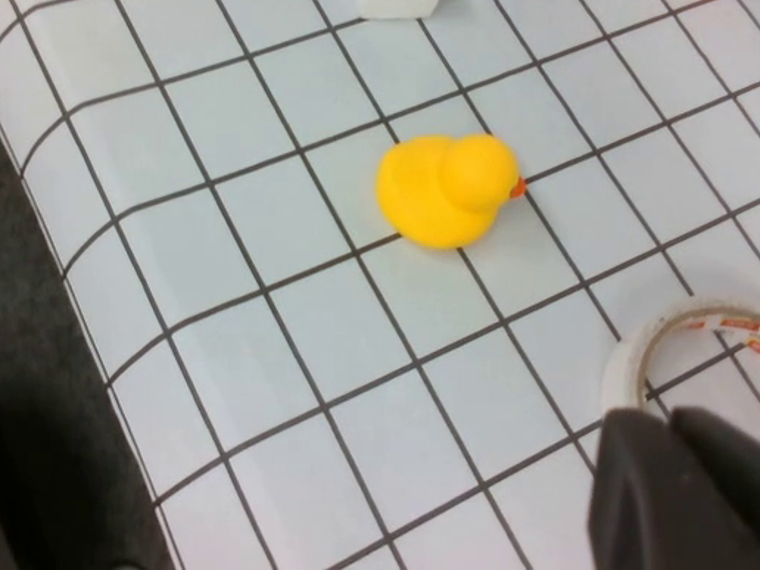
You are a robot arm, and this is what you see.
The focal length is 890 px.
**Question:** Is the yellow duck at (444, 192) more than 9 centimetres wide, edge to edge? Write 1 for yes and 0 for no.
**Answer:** 0

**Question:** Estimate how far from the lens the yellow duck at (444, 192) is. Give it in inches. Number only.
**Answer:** 13.7

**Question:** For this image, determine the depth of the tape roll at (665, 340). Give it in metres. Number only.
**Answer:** 0.358

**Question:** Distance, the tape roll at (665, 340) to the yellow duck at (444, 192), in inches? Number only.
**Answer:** 4.2

